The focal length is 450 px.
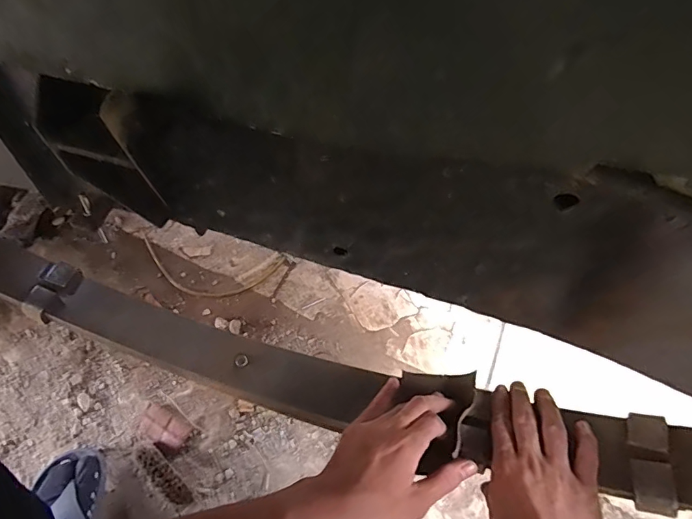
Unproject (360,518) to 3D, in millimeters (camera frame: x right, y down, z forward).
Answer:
(10, 208, 361)

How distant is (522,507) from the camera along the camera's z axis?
351 millimetres

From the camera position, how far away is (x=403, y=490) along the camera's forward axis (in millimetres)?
373

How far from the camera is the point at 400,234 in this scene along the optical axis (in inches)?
8.42

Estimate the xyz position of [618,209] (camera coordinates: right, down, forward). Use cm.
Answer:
(9.5, -1.8, 17.6)

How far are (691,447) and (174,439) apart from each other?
1.985 ft

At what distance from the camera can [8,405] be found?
25.46 inches

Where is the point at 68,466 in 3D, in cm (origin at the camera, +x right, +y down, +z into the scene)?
(-39.3, 29.3, 58.1)

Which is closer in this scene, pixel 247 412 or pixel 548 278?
pixel 548 278

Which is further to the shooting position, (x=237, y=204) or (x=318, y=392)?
(x=318, y=392)

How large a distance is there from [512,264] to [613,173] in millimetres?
60

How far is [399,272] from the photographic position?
0.778 feet

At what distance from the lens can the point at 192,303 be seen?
80.4 cm

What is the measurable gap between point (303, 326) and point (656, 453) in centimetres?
53.8

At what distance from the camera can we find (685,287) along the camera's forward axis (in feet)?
0.647

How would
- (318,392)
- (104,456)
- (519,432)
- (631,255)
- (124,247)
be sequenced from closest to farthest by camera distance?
(631,255), (519,432), (318,392), (104,456), (124,247)

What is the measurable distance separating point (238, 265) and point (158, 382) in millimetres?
270

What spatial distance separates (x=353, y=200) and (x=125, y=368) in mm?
657

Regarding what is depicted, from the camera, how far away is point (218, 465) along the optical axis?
654 mm

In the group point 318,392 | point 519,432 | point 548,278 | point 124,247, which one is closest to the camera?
point 548,278

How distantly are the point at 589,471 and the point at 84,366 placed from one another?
69.6 cm

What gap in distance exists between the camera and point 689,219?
175 millimetres

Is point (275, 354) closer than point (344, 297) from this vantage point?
Yes
